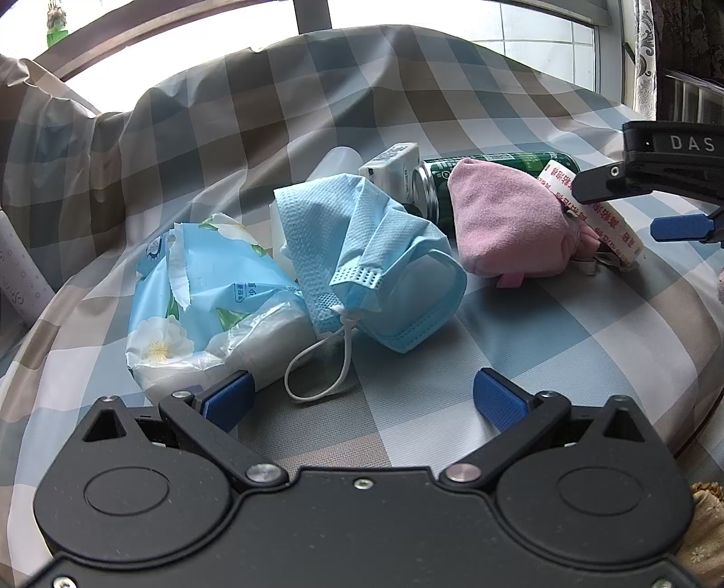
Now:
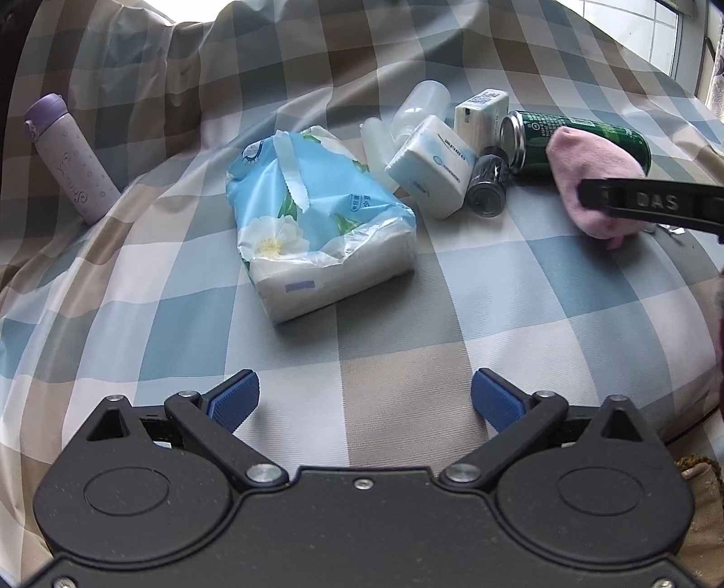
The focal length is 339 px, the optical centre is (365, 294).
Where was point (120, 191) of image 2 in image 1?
[55, 292]
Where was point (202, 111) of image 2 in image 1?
[125, 205]
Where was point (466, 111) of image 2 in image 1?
[369, 171]
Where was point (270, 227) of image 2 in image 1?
[158, 329]
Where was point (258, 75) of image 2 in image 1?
[176, 164]
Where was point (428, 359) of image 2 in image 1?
[338, 458]
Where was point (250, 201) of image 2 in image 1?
[141, 302]
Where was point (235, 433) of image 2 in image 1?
hidden
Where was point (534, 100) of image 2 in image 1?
[453, 147]
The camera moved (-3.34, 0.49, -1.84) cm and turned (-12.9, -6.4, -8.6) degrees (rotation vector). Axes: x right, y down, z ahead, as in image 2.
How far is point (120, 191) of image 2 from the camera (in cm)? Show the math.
Same point in image 1: (55, 292)
Lens distortion: too large to triangulate
Depth ≈ 35.5 cm
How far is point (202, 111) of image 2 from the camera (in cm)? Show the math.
Same point in image 1: (125, 205)
Lens distortion: too large to triangulate
Depth ≈ 36.9 cm
